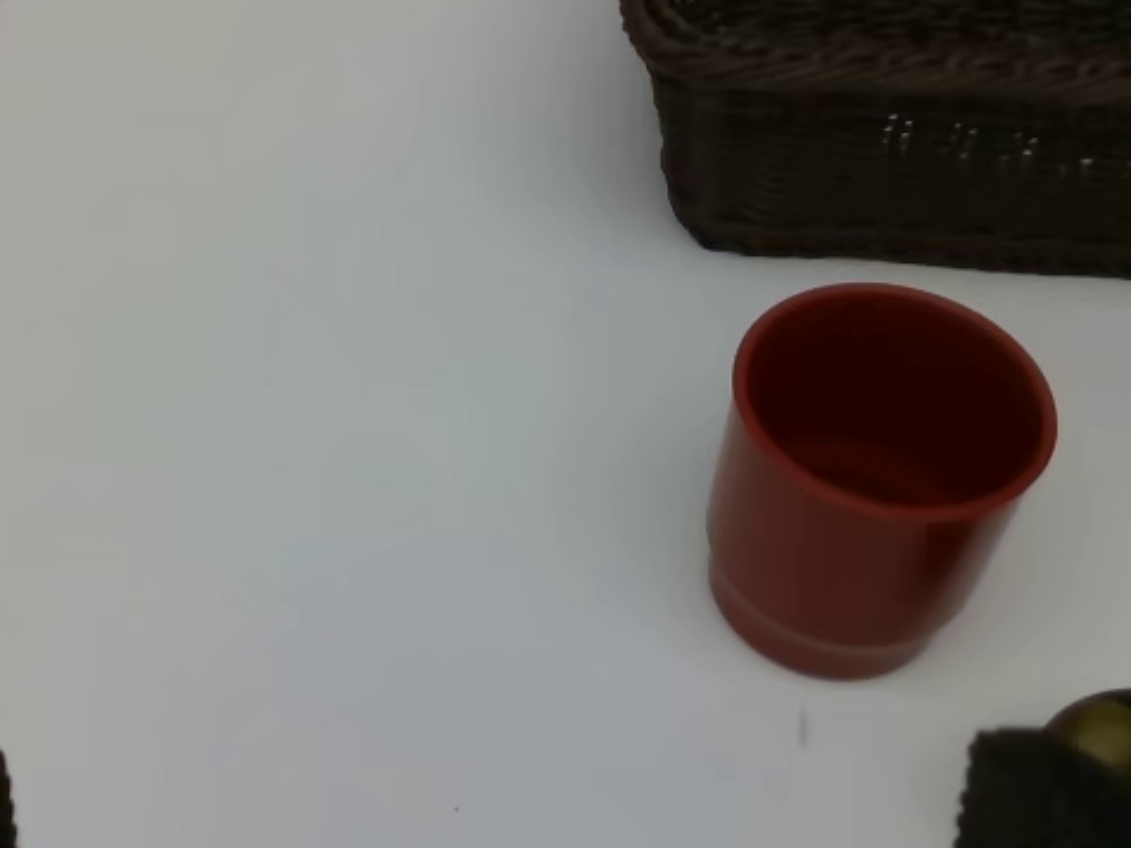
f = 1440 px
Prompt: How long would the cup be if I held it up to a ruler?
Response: 10.9cm

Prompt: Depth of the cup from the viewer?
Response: 42.7cm

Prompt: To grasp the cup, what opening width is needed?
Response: 7.4cm

